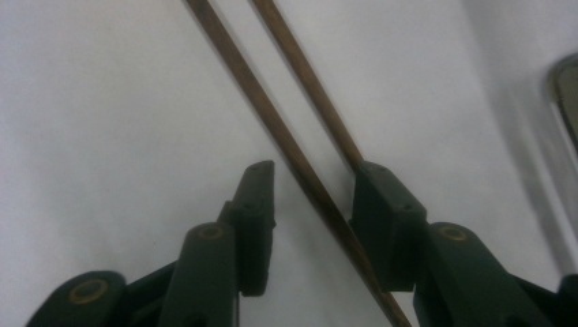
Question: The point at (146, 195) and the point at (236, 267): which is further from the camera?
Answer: the point at (146, 195)

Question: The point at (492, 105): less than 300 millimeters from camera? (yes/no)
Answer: yes

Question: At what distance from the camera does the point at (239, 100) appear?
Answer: roughly 113 millimeters

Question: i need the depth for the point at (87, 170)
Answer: roughly 112 millimeters

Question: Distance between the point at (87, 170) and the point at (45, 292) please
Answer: roughly 50 millimeters

